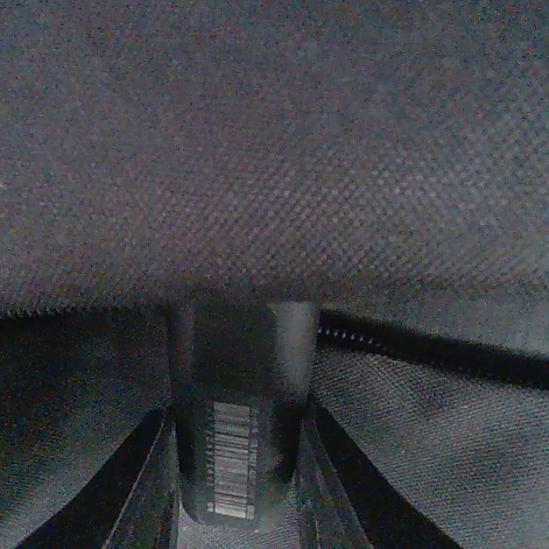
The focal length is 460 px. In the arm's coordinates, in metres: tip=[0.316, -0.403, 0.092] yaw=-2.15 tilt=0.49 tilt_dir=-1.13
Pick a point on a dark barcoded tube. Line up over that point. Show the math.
Dark barcoded tube: pixel (239, 351)
Going straight down, the gripper lands at: (239, 436)
Gap right in the picture ~ -0.006 m
Gap up in the picture ~ 0.022 m
Picture right, in the arm's axes = (cos(yaw), sin(yaw)) = (cos(-2.15), sin(-2.15)) = (-0.547, -0.837)
Picture up, in the arm's axes = (-sin(yaw), cos(yaw)) = (0.837, -0.547)
Move = gap right * picture right + gap up * picture up = -0.006 * (-0.547, -0.837) + 0.022 * (0.837, -0.547) = (0.022, -0.007) m
New position = tip + move = (0.316, -0.403) + (0.022, -0.007) = (0.338, -0.410) m
Distance to move = sqrt(0.022**2 + (-0.007)**2) = 0.023 m
Lined up to begin with (within 0.02 m)? 0.023 >= 0.02, so no
